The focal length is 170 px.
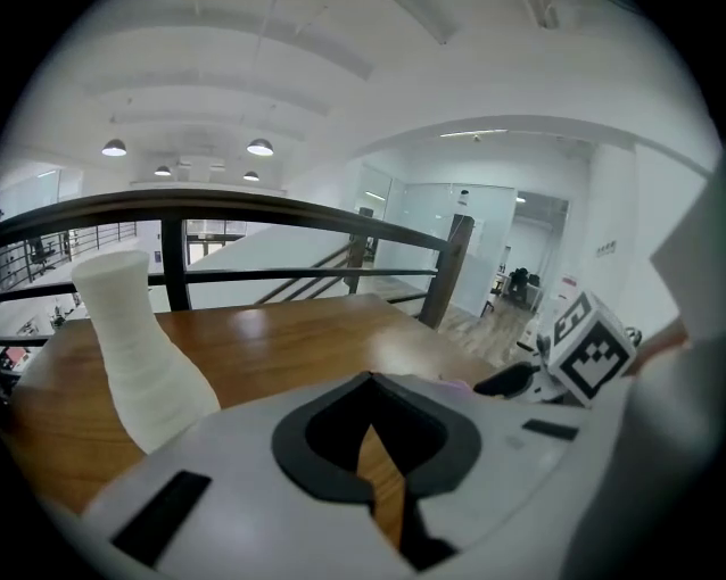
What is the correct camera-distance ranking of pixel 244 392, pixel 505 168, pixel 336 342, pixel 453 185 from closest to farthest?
1. pixel 244 392
2. pixel 336 342
3. pixel 505 168
4. pixel 453 185

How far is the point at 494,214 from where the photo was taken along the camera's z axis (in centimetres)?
239.7

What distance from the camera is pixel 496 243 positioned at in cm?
245.2

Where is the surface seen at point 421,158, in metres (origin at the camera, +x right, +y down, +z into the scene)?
(1.301, -2.936, 3.164)

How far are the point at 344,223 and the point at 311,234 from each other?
1604 millimetres

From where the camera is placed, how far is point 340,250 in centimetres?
228.8

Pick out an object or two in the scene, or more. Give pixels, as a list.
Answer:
- pot (140,353)

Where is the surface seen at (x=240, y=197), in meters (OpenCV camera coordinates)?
(-0.323, -0.245, 0.365)

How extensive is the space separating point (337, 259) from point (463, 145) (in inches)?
129.38

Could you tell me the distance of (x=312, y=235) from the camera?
2.033 meters

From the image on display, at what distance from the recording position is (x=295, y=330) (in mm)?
368

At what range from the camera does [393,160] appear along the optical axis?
127.67 inches

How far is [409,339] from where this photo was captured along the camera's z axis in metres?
0.420

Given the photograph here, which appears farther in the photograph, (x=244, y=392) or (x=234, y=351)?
(x=234, y=351)

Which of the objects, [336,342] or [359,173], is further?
[359,173]

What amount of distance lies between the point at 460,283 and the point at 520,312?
2505 millimetres

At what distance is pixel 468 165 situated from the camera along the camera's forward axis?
2.485 m

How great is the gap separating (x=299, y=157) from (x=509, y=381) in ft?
18.158
